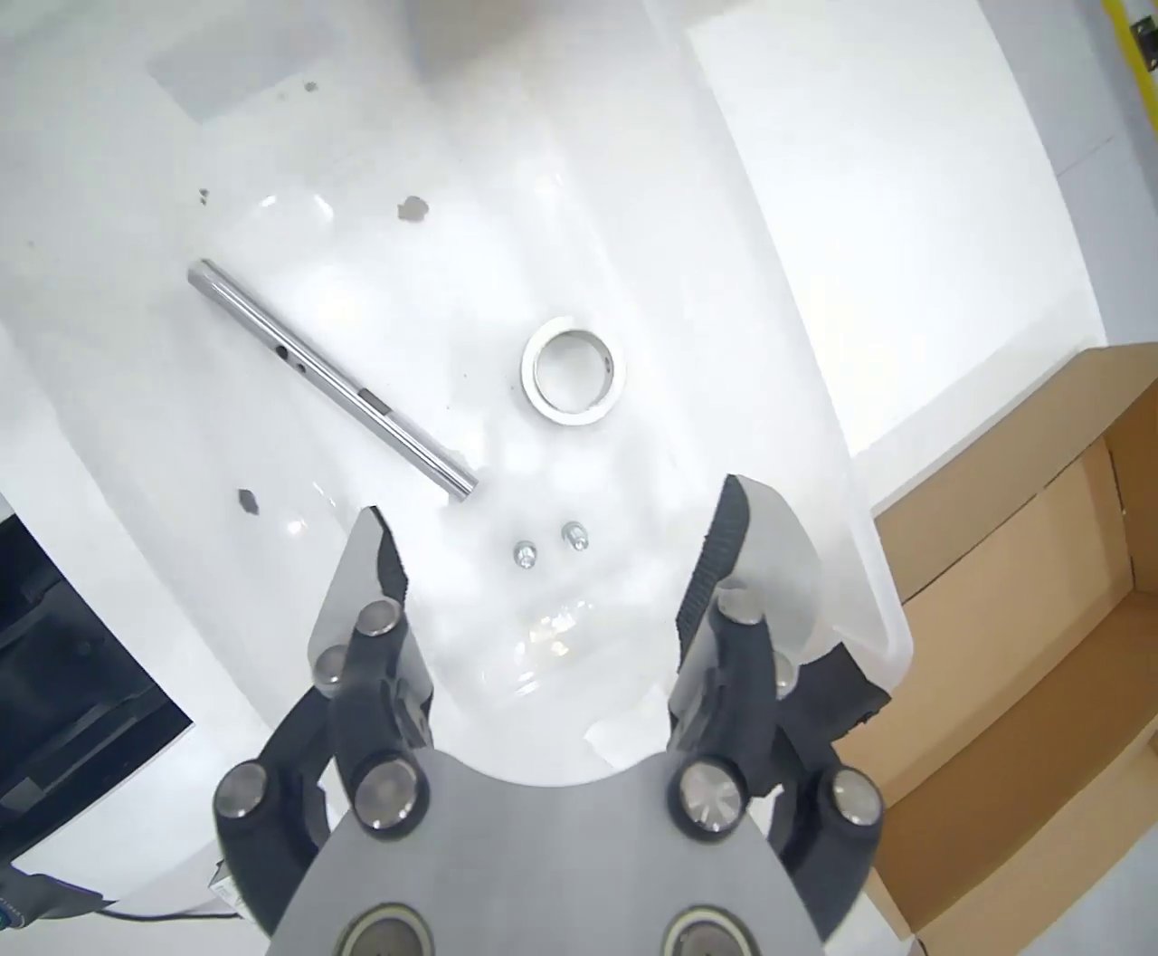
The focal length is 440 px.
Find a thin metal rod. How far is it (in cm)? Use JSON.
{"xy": [330, 381], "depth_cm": 20.3}
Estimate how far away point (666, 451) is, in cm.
23.9
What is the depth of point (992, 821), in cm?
24.6
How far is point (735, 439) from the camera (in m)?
0.243
